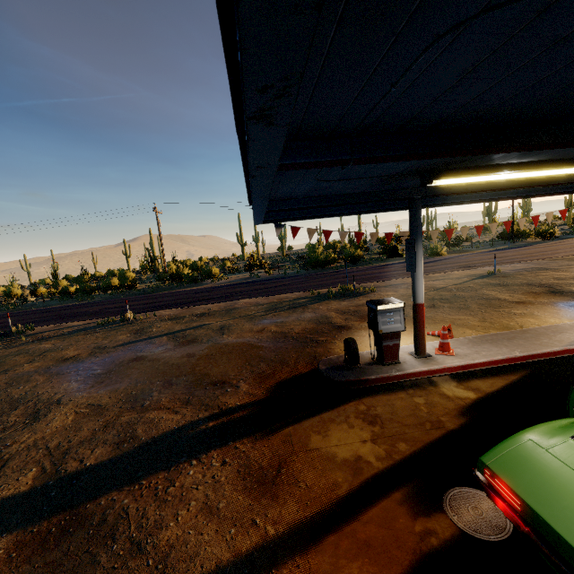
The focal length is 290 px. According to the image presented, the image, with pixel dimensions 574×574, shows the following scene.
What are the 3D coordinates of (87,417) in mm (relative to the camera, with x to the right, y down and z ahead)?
(-4484, 2932, 6449)

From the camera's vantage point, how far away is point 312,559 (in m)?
3.13

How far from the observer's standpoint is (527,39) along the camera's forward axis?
1.56 meters

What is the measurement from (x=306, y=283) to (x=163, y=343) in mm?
11412

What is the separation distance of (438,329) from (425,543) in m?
7.29

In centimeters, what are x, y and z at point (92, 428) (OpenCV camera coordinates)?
(-405, 295, 599)

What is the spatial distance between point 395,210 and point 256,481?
26.5 feet

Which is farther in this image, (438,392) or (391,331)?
(391,331)

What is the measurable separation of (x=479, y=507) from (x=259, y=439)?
3.27 metres

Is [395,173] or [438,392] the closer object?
[395,173]

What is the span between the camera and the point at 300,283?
2075 centimetres

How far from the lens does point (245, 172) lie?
4.84m

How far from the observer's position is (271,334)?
35.0 ft

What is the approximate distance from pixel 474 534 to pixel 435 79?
173 inches

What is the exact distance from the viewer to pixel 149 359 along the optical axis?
378 inches

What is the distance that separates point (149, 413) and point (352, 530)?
15.6 feet

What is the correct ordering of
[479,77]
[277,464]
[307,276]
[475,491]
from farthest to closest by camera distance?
1. [307,276]
2. [277,464]
3. [475,491]
4. [479,77]

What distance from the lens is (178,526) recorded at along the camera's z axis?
3604 mm

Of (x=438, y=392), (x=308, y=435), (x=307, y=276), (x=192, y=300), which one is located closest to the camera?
(x=308, y=435)

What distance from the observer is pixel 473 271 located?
17.9 meters

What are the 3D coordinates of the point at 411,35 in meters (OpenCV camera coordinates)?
(0.62, -1.25, 1.43)

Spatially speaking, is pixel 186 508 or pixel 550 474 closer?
pixel 550 474

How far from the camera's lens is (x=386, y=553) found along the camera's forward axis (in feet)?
10.0
